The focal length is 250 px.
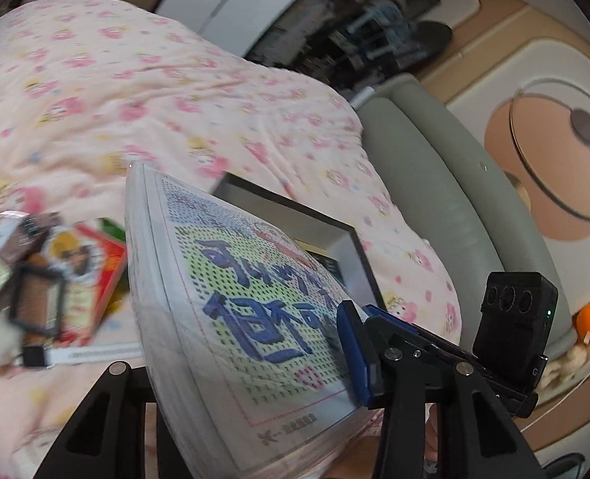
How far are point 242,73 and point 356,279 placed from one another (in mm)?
861

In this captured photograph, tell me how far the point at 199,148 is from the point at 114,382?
482 mm

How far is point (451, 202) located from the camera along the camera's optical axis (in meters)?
0.828

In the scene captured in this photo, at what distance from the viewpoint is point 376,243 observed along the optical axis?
0.622 meters

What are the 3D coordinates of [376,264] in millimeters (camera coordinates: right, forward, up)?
(200, 580, -61)

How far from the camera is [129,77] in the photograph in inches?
15.02

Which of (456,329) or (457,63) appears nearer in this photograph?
(456,329)

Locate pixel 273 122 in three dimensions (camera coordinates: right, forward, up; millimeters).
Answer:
(-66, 718, 367)

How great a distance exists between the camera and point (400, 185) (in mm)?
971

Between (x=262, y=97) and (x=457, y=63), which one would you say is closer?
(x=262, y=97)

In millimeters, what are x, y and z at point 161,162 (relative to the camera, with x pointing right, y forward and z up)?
(-229, 367, 133)

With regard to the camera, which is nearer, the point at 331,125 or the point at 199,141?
the point at 199,141

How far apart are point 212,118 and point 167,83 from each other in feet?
0.539

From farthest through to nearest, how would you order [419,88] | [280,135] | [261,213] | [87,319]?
1. [419,88]
2. [280,135]
3. [261,213]
4. [87,319]

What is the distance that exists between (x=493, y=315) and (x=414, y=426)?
0.166 meters

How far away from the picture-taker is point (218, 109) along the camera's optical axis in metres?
0.579

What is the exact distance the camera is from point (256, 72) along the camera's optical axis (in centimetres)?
90.1

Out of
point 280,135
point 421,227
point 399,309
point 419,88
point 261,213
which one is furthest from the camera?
point 419,88

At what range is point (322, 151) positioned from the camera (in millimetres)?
768

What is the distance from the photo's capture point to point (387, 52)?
152.5 centimetres

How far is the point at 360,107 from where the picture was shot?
4.089 feet

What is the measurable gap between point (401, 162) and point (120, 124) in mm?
1044

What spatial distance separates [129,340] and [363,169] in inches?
33.50
